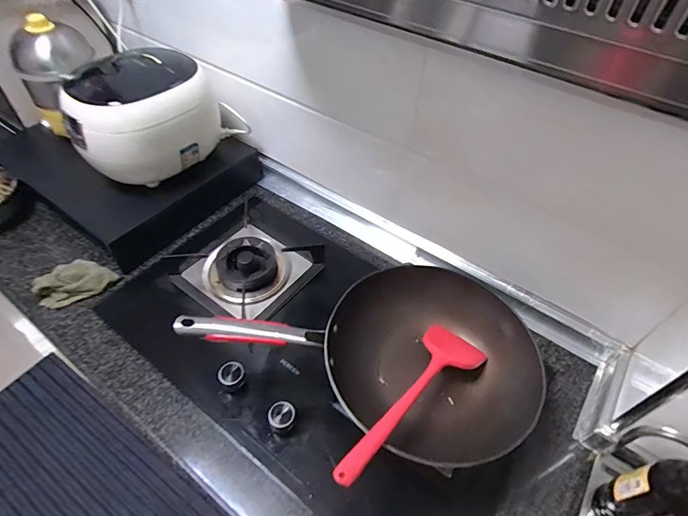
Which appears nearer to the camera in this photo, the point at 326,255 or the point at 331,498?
the point at 331,498

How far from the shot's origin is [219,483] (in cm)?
60.7

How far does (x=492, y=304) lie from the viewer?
2.186 feet

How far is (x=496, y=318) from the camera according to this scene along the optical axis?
664mm

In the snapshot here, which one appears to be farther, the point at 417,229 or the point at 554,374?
the point at 417,229

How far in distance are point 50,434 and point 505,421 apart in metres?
1.672

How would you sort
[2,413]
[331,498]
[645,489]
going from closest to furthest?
[645,489] → [331,498] → [2,413]

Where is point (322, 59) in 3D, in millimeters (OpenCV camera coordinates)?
(-47, -425, 881)

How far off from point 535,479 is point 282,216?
29.70 inches

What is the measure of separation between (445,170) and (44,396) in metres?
1.620

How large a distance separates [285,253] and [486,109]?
0.535 metres

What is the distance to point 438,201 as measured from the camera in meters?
0.996

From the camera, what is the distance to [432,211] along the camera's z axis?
3.295 feet

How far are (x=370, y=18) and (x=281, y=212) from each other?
0.487 meters

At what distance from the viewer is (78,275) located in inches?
30.70

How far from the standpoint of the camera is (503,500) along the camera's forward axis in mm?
601

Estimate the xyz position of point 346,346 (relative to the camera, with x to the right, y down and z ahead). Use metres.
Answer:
(0.004, 0.143, 0.663)

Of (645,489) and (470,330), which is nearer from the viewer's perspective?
(645,489)

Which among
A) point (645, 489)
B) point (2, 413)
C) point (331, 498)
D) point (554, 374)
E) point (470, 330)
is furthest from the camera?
point (2, 413)

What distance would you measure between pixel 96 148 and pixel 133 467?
4.088ft

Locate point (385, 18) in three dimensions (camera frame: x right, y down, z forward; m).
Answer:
(0.096, -0.549, 0.946)

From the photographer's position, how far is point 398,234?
939 mm

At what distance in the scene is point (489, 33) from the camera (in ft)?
3.438
